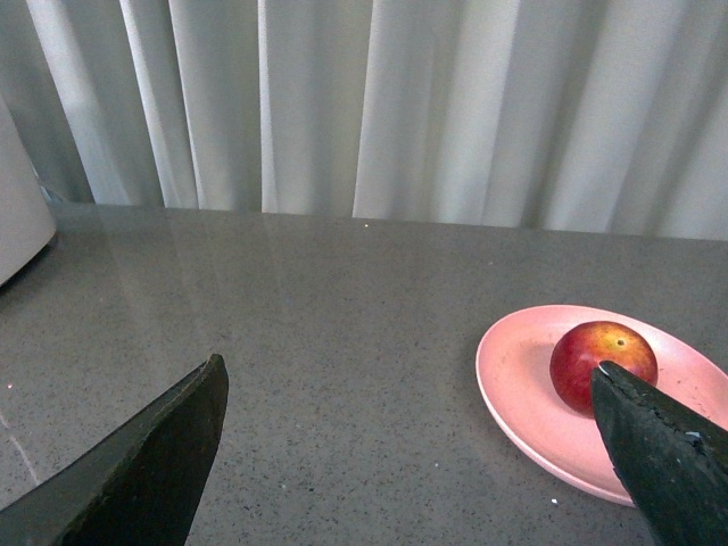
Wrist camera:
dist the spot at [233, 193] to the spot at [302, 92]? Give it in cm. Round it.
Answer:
21 cm
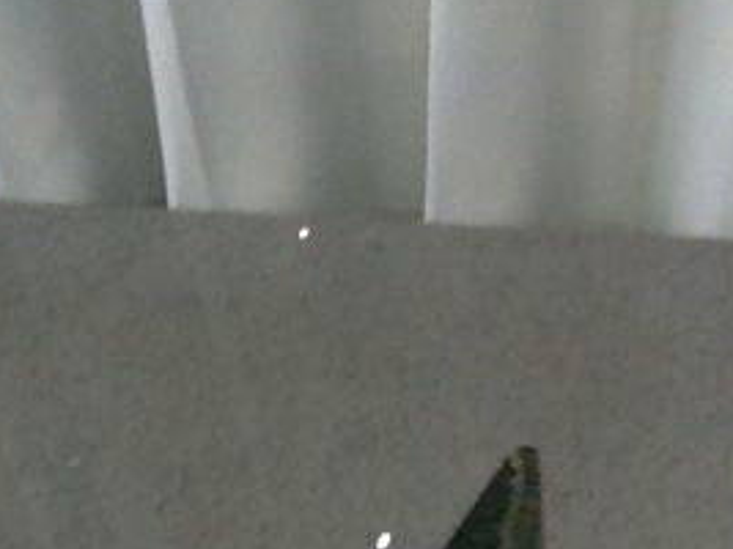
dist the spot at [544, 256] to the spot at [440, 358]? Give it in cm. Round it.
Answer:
10 cm
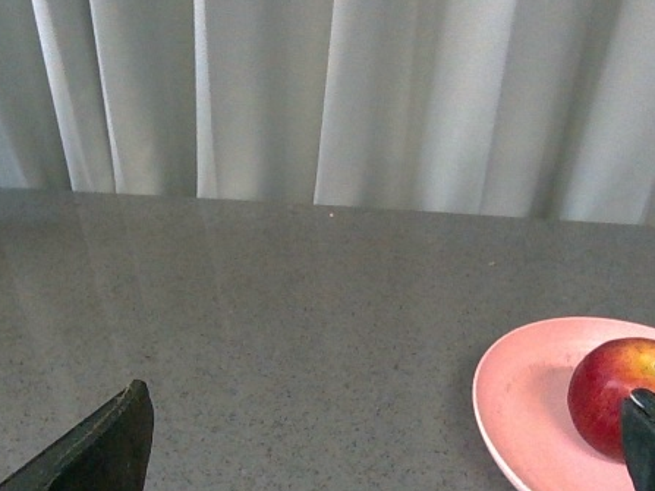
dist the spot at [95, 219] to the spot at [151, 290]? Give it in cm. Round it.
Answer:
19 cm
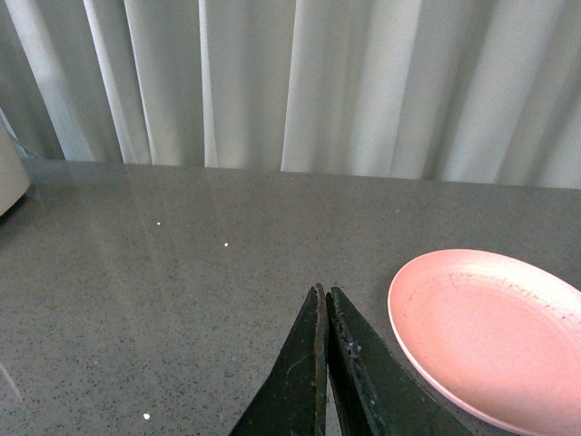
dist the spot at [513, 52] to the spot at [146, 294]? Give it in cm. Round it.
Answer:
61 cm
